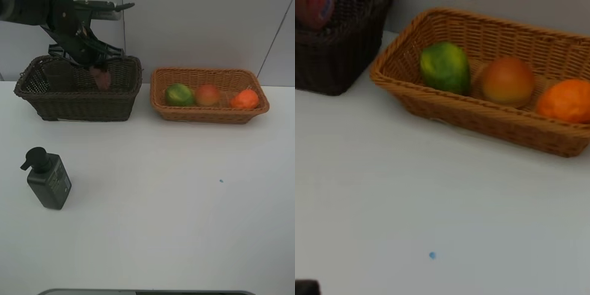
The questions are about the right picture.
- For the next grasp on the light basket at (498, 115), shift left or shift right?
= right
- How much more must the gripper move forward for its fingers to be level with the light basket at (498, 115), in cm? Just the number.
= 38.0
